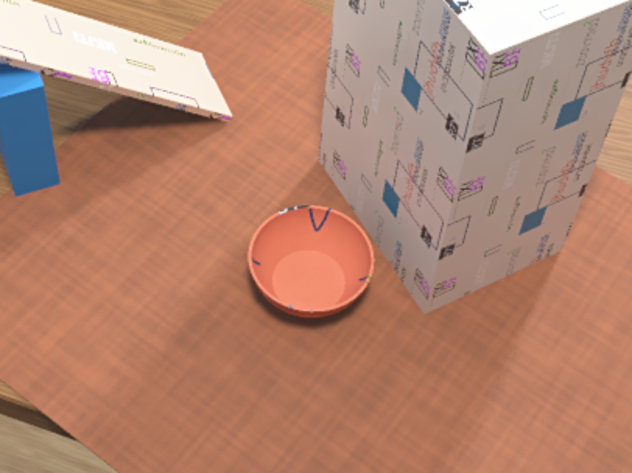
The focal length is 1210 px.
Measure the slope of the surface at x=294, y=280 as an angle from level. approx. 0°
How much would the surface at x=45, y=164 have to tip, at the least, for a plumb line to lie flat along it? approx. 0°
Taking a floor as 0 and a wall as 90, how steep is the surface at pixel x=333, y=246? approx. 54°
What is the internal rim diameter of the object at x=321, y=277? approx. 7.9 cm
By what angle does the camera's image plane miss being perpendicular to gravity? approx. 34°
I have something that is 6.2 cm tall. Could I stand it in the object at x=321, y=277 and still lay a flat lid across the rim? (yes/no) no
